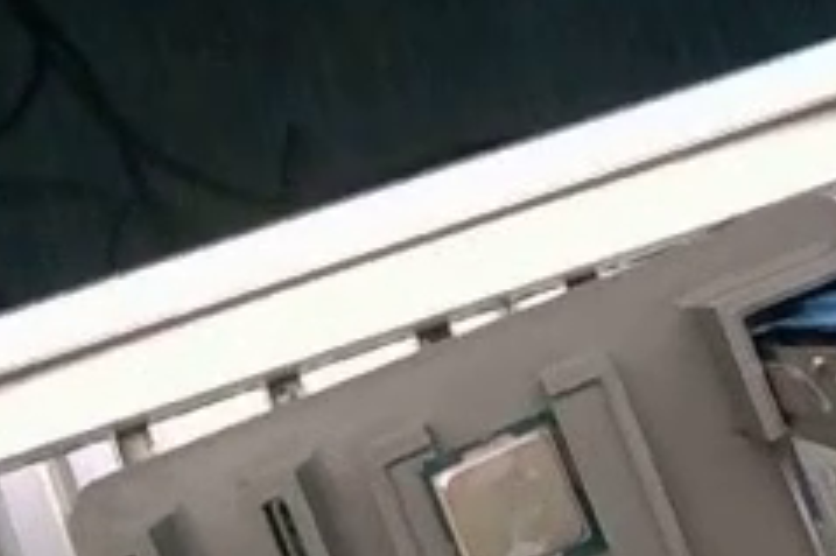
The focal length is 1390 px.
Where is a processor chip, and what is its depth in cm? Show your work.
Position in the image: (508, 494)
Endpoints: (453, 536), (576, 487)
Apparent size = sqrt((576 - 453)^2 + (536 - 487)^2) = 132 px
Real size ≈ 3.2 cm
Distance from the camera = focal length * real size / apparent size = 1390 * 3.2 / 132 = 33.7 cm
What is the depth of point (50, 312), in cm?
34.6
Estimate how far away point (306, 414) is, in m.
0.341
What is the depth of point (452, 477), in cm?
33.1
